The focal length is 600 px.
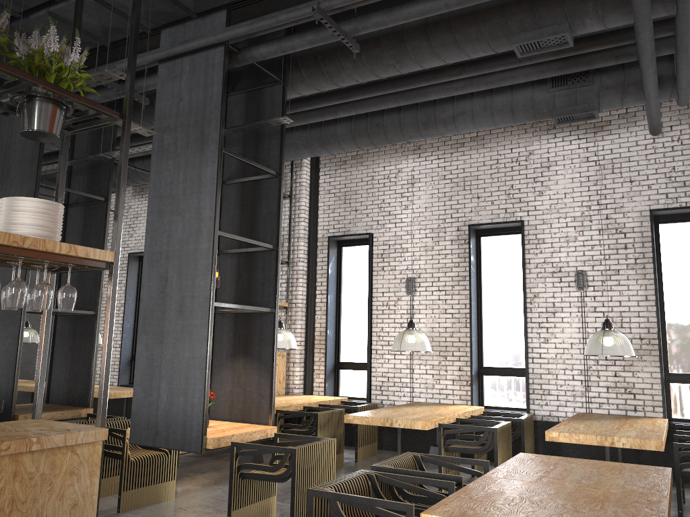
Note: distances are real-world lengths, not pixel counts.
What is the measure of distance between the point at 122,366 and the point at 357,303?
17.3 feet

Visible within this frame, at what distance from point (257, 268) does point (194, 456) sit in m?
3.56

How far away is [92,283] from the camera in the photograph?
7.31 m

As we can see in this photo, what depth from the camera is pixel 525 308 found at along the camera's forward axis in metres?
8.27

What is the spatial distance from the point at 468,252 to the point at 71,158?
5672 mm

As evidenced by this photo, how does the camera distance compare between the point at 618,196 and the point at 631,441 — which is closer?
the point at 631,441

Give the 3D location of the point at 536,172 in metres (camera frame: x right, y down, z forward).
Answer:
(2.75, -1.06, 8.56)

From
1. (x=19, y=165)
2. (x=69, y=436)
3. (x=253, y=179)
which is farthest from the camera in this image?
(x=19, y=165)

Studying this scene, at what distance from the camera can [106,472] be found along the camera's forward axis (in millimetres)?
5947

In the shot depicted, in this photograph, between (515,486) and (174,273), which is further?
(174,273)

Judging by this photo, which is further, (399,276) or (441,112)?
(399,276)

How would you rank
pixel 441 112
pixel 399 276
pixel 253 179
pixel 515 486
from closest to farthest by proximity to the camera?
pixel 515 486 → pixel 253 179 → pixel 441 112 → pixel 399 276

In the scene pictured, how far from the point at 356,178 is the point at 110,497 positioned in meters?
6.04

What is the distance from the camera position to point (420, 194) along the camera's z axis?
9.38m

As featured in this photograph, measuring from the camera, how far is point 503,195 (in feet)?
28.7

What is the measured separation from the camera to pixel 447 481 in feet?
11.8

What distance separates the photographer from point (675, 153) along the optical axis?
772cm

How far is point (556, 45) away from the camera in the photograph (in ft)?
17.8

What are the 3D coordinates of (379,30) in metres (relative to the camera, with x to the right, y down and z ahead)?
(0.34, -2.12, 5.88)

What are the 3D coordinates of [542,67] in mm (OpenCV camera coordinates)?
(2139, -1941, 6484)

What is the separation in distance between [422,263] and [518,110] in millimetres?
2894

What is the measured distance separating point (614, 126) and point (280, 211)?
497 cm

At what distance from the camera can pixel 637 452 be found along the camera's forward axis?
24.2ft
